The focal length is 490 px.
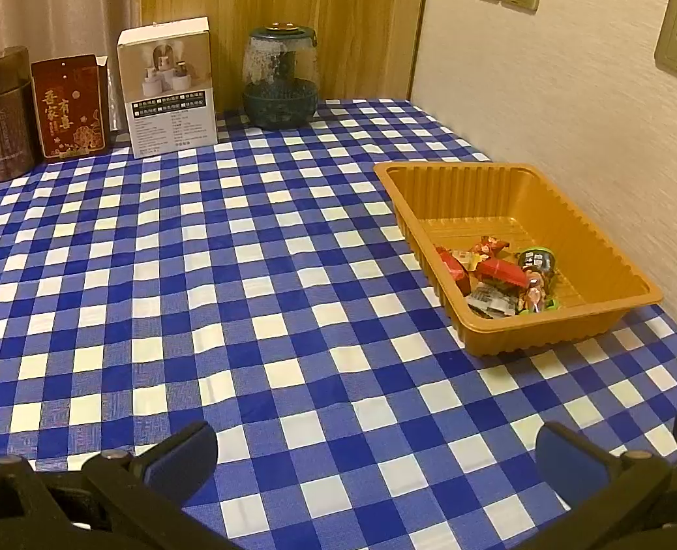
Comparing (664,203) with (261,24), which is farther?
(261,24)

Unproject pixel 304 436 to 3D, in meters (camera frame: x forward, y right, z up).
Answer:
(0.334, -0.026, -0.115)

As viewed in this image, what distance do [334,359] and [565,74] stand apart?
47.2 cm

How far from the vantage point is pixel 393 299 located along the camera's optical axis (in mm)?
459

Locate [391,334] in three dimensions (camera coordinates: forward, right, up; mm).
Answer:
(421, 46, -52)

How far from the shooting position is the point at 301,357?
39.4 cm

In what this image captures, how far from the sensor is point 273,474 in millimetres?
307

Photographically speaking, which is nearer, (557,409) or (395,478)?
(395,478)

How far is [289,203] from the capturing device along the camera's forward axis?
59.1 centimetres

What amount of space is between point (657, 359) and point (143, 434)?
0.467 meters

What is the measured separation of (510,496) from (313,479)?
137mm

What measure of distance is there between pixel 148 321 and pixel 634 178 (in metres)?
0.541

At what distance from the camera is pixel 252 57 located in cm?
70.5

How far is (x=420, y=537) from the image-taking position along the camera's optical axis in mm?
273

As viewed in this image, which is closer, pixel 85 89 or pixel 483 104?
pixel 85 89

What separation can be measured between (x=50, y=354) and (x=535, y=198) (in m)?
0.553

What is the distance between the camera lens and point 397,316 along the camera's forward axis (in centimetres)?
44.1

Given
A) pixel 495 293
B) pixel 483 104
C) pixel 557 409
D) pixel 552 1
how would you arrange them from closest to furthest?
pixel 557 409
pixel 495 293
pixel 552 1
pixel 483 104

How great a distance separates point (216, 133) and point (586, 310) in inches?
22.83

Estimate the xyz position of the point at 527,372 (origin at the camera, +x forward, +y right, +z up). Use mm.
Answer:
(388, 161, -83)

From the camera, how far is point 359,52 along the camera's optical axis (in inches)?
33.51

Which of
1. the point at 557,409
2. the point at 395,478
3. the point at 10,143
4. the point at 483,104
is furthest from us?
the point at 483,104

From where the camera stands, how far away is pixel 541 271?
46.3 cm
